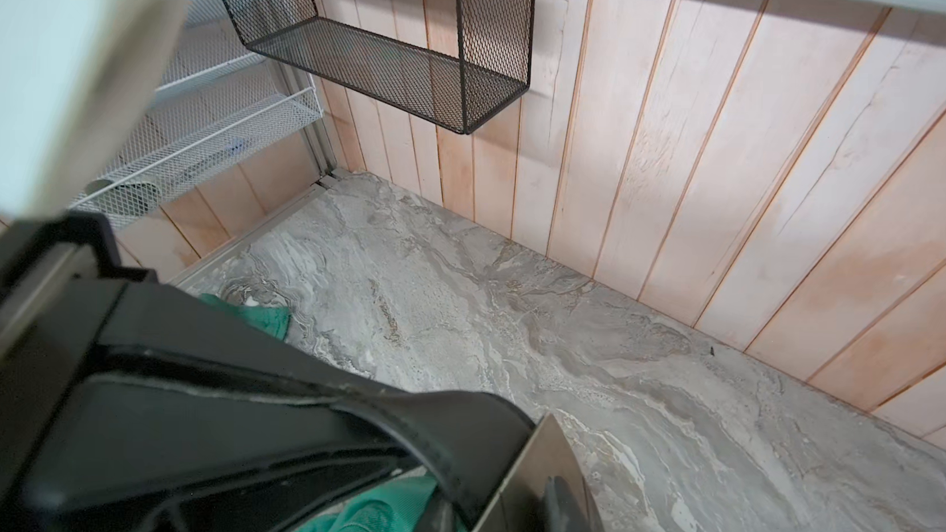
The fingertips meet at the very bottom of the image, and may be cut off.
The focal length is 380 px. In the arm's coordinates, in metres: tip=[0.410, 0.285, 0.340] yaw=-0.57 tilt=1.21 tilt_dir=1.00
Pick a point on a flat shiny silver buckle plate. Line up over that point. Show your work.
Flat shiny silver buckle plate: at (526, 494)
Going straight down, the gripper lands at: (506, 501)
Offset right in the picture ≈ 0.004 m
Offset up in the picture ≈ 0.000 m
Picture right, in the arm's axes = (cos(yaw), sin(yaw)) = (cos(-0.57), sin(-0.57)) = (0.842, -0.540)
Picture up, in the arm's axes = (-sin(yaw), cos(yaw)) = (0.540, 0.842)
Move = offset right * picture right + offset up * picture up = 0.004 * (0.842, -0.540) + 0.000 * (0.540, 0.842) = (0.003, -0.002) m
New position = tip + move = (0.410, 0.285) + (0.003, -0.002) = (0.413, 0.283) m
Length of the move = sqrt(0.003^2 + (-0.002)^2) = 0.004 m
Lined up to begin with (within 0.02 m)? 0.004 < 0.02, so yes
